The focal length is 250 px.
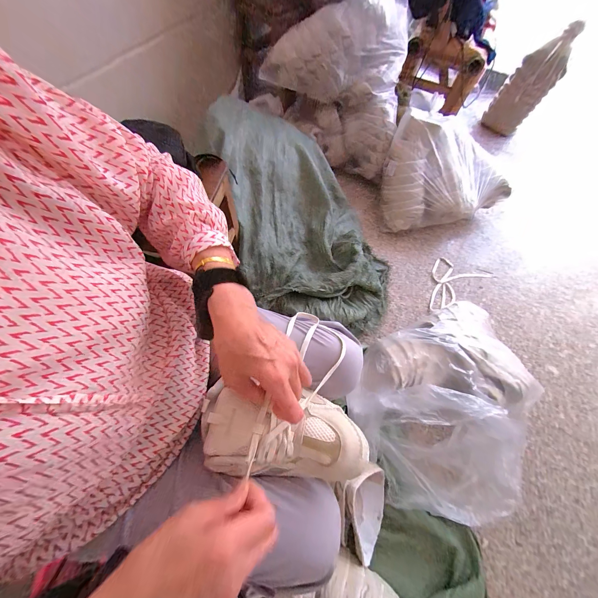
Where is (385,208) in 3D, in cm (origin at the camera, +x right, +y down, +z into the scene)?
(33.6, -35.4, 98.3)

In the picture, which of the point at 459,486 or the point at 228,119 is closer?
the point at 459,486

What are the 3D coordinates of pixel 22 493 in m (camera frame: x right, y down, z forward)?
(-0.200, 0.141, 0.182)

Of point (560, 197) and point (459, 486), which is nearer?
point (459, 486)

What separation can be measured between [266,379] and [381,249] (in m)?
0.850

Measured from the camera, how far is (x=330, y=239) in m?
0.880

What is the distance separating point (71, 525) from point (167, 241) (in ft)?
1.064

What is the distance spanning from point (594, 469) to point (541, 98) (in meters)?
1.494

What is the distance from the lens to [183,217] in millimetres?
286

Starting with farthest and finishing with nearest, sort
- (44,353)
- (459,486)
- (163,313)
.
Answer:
1. (459,486)
2. (163,313)
3. (44,353)

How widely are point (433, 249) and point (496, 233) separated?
1.044 ft

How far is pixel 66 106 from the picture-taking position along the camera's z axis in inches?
8.44

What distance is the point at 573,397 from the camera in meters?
0.786

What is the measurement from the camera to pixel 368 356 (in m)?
0.706

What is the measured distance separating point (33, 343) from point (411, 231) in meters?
1.124

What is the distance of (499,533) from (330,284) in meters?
0.769

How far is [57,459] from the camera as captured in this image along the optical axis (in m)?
0.195

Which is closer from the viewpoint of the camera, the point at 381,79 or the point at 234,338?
the point at 234,338

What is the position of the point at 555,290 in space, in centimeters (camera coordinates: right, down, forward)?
(96.2, -3.1, 94.6)

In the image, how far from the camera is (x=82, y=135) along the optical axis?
225 mm

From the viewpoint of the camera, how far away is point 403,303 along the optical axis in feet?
2.976

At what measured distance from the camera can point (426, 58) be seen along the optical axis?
1099mm

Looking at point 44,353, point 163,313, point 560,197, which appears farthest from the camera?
point 560,197
